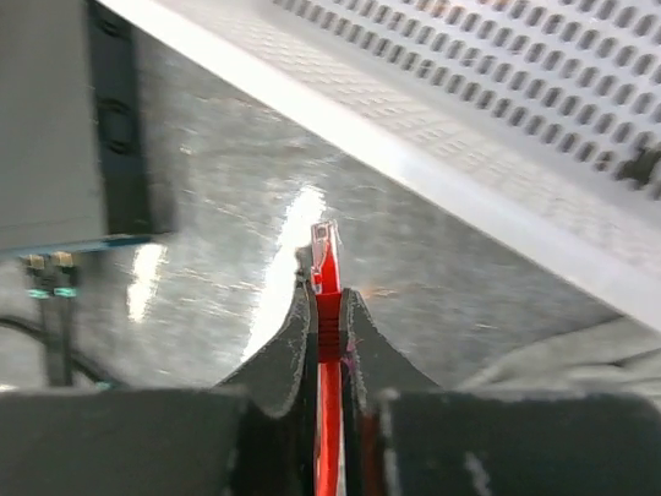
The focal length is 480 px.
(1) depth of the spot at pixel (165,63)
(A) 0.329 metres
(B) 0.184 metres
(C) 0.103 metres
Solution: (A)
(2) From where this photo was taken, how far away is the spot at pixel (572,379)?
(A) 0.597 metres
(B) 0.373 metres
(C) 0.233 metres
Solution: (C)
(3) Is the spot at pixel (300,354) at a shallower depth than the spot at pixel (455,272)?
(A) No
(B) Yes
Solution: (B)
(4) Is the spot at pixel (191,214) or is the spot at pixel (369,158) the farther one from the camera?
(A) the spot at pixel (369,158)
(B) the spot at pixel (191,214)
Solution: (B)
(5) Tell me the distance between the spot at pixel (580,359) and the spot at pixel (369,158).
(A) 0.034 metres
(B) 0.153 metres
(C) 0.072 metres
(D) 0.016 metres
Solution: (B)
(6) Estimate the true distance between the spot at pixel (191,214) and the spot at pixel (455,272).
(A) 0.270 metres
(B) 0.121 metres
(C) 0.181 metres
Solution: (C)
